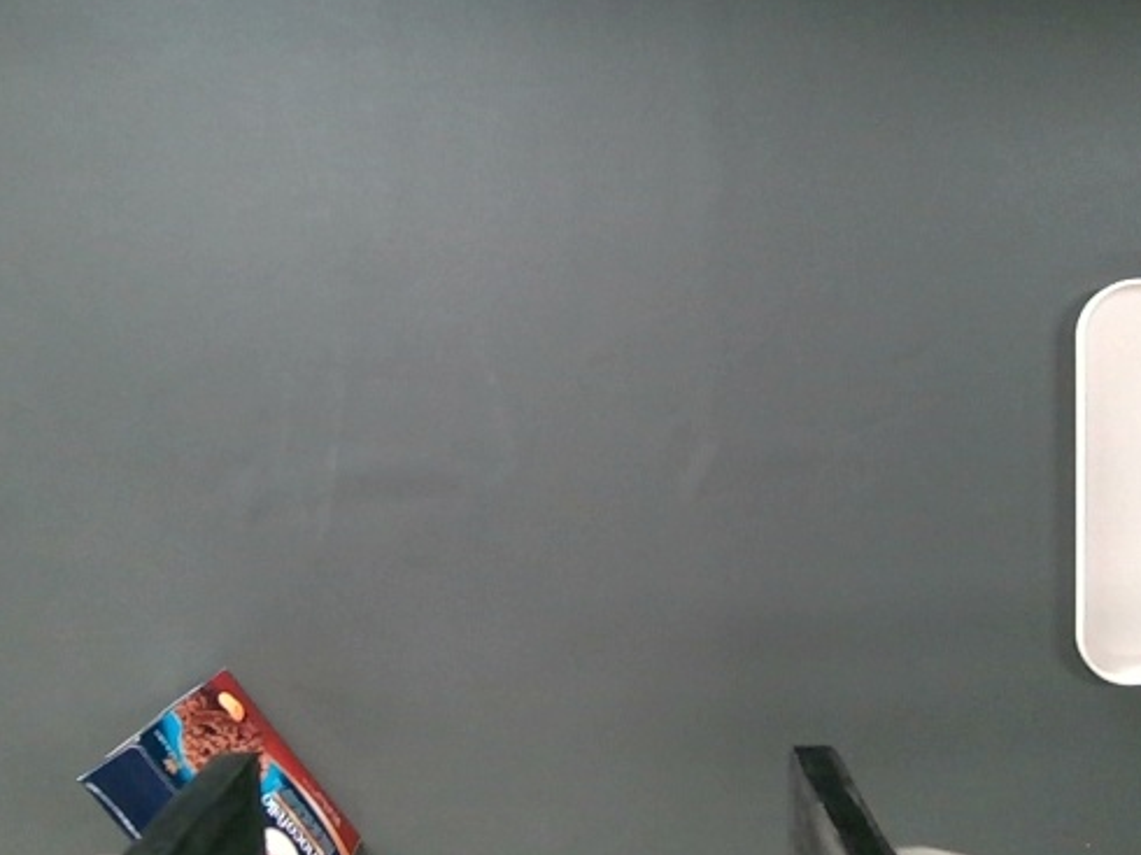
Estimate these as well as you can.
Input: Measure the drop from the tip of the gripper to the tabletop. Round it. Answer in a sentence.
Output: The tool tip's height over the tabletop is 0.44 m.
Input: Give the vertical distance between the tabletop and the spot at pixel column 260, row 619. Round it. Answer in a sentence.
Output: The spot at pixel column 260, row 619 is 0.00 m above the tabletop.
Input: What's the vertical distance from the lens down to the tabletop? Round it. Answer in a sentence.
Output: The lens's height over the tabletop is 0.60 m.
